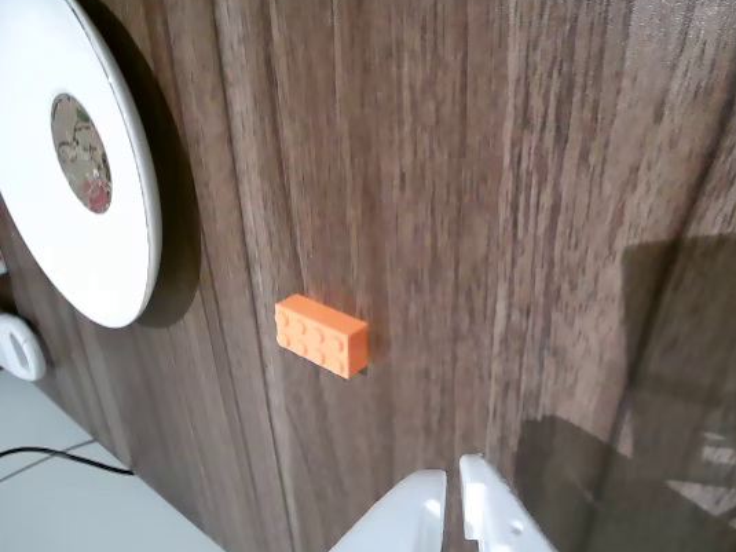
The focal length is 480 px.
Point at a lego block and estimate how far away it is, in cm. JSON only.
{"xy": [319, 333], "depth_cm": 16.0}
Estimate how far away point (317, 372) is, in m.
0.189
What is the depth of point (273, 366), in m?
0.209
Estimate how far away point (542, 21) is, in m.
0.097
